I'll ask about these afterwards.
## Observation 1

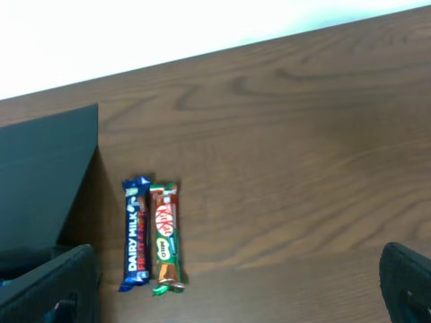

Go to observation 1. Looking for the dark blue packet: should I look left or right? Left
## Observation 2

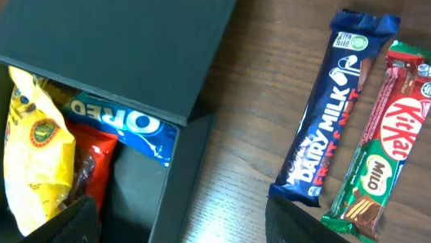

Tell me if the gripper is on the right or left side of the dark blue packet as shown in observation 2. Left
